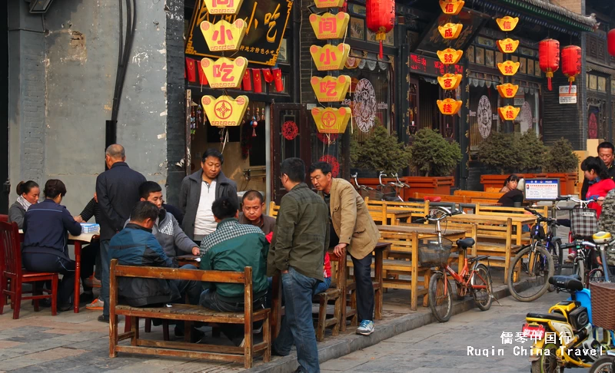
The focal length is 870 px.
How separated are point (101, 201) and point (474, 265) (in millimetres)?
4273

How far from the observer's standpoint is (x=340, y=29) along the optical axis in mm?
14070

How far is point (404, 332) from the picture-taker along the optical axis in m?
8.90

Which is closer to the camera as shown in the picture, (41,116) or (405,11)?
(41,116)

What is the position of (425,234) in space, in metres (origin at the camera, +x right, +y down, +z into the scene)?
(1.29, 0.53, 9.51)

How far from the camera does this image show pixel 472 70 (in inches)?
891

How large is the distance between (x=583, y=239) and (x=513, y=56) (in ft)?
52.9

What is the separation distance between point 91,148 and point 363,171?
7670mm

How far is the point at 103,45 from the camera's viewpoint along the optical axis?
38.1 ft

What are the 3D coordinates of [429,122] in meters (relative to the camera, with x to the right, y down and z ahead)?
(3.07, -1.62, 21.89)

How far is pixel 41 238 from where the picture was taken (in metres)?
8.82

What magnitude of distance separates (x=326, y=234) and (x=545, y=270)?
15.3 ft

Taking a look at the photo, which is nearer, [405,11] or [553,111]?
[405,11]

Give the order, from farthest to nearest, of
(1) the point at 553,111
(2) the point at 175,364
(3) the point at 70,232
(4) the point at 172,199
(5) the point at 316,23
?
(1) the point at 553,111
(5) the point at 316,23
(4) the point at 172,199
(3) the point at 70,232
(2) the point at 175,364

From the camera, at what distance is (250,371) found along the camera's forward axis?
6.62 metres

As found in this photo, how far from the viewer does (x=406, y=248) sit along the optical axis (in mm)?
9766

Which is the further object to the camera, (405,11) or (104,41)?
(405,11)

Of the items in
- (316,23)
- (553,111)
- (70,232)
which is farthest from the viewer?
(553,111)

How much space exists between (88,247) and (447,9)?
1155 cm

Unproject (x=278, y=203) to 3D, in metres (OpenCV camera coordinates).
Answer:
(-0.46, 0.28, 13.91)

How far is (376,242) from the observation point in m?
8.14

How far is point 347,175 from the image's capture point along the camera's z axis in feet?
51.7

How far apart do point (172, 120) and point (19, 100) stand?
206cm
